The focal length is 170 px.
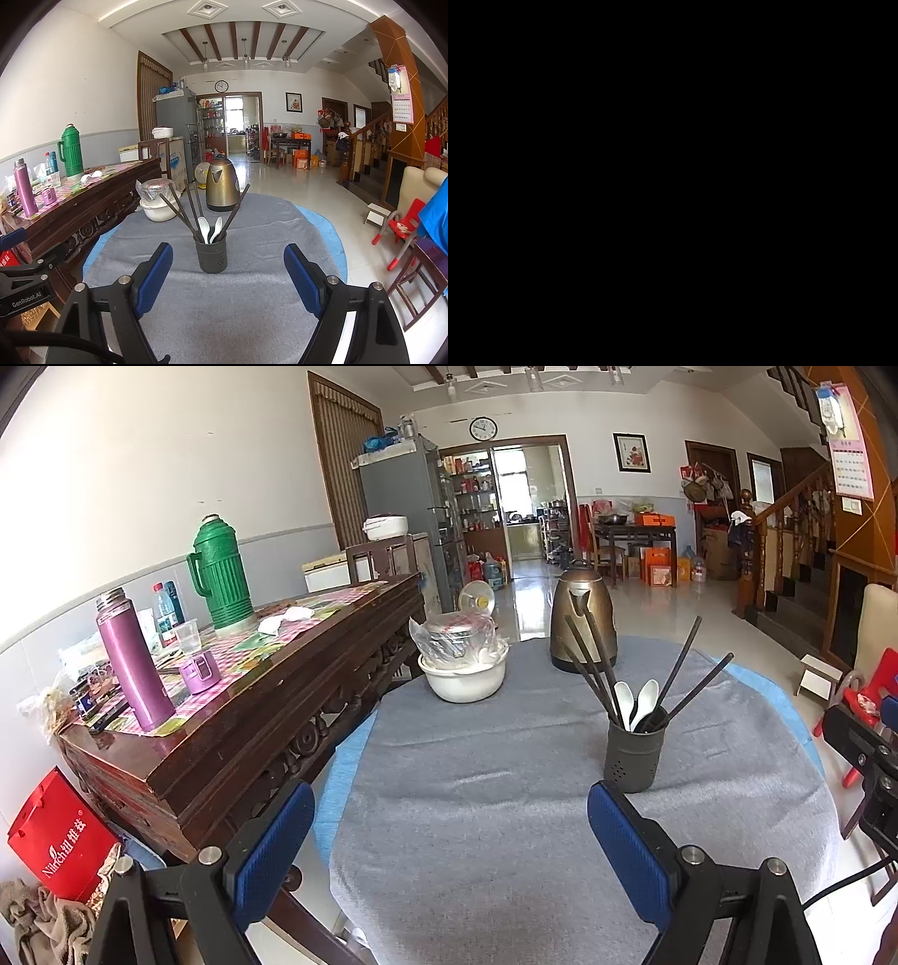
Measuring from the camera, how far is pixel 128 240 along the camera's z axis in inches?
21.06

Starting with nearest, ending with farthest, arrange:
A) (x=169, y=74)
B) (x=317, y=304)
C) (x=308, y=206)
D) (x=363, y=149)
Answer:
(x=317, y=304), (x=308, y=206), (x=363, y=149), (x=169, y=74)

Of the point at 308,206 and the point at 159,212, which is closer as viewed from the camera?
the point at 159,212

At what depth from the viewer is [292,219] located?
0.630m

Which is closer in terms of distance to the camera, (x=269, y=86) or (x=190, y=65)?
(x=190, y=65)

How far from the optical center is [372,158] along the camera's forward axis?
230.8 cm

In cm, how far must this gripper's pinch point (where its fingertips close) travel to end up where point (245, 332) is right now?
25.4

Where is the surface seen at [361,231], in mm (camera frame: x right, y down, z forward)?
(1429, 353, 1379)

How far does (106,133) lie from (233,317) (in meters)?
2.192

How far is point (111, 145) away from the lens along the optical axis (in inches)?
67.31

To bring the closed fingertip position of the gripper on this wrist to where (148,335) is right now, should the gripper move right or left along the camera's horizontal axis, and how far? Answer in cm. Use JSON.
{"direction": "left", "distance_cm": 15.8}

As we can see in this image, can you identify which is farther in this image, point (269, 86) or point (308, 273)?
point (269, 86)

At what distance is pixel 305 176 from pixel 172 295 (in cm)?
353.9

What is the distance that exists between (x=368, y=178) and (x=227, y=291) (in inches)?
116.59

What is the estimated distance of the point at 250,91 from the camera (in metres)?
3.963

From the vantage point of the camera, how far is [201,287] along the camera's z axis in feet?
1.194

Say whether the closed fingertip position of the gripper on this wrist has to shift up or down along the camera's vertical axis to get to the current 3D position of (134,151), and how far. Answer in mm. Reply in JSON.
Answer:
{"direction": "up", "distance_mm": 558}

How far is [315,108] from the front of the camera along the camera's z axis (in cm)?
391.8

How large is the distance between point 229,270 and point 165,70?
410.7 centimetres

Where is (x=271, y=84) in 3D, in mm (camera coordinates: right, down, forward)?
(1212, -3047, 3823)

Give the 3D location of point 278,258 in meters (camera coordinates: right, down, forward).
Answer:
(0.143, 0.170, 0.445)

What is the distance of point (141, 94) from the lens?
2203mm

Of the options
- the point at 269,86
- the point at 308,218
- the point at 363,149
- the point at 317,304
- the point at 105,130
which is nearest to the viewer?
the point at 317,304

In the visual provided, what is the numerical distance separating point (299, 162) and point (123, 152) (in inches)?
146.68

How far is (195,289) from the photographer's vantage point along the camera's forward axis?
1.182ft

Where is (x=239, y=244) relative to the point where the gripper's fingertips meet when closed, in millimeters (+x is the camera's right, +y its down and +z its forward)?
(38, 110, 393)

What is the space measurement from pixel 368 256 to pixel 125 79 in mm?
3516
